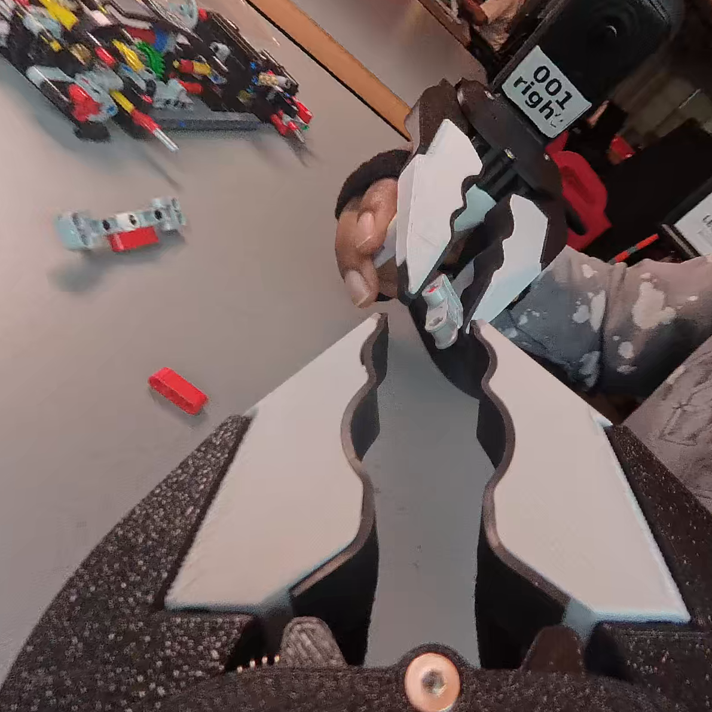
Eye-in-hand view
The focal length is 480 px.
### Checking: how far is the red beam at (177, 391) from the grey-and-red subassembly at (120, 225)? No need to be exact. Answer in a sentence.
From the red beam at (177, 391) to the grey-and-red subassembly at (120, 225) it is 92 millimeters.

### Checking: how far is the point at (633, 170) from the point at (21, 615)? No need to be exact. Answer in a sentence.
From the point at (633, 170) to the point at (21, 615) it is 1430 millimeters.

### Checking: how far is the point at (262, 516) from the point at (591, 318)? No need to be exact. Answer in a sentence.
From the point at (262, 516) to the point at (591, 318) it is 391 millimeters.

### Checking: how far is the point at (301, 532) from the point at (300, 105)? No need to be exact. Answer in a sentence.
From the point at (301, 532) to the point at (300, 105) it is 435 millimeters.

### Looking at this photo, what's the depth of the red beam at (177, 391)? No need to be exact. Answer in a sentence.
The estimated depth of the red beam at (177, 391) from the camera is 216 millimeters.

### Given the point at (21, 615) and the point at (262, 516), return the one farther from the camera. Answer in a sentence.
Out of the point at (21, 615) and the point at (262, 516), the one further from the camera is the point at (21, 615).

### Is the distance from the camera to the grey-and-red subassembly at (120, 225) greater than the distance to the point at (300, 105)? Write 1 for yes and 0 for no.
0

